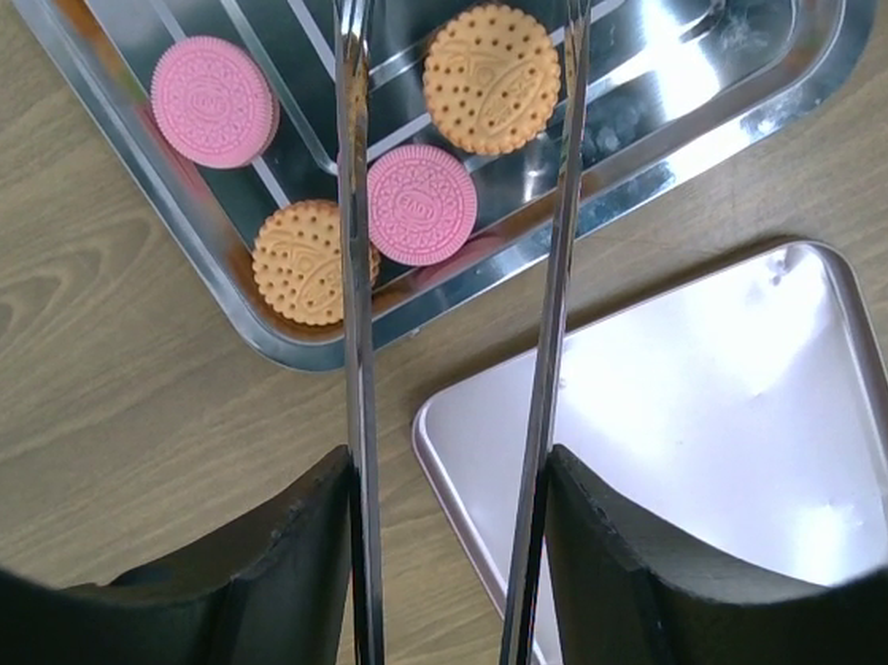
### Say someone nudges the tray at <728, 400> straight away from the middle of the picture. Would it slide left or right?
right

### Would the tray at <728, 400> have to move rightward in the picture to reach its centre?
no

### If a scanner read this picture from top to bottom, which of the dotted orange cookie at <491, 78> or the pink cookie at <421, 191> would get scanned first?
the dotted orange cookie

